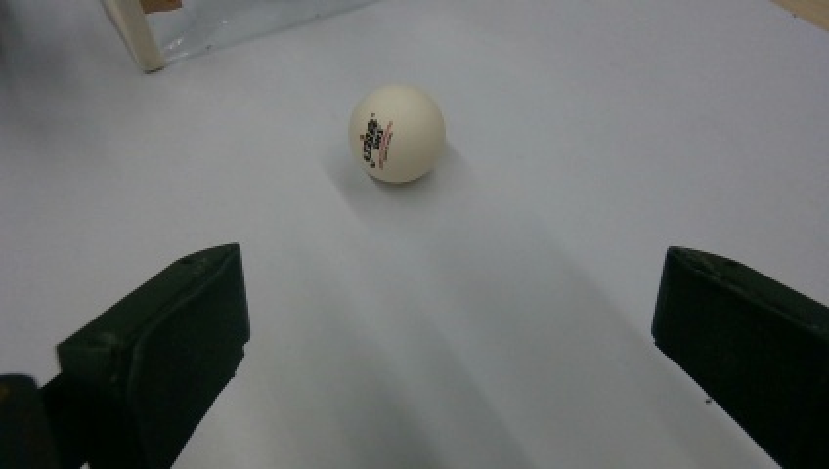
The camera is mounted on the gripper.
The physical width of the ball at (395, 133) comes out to 3.7 cm.
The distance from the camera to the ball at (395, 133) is 15.9 cm.
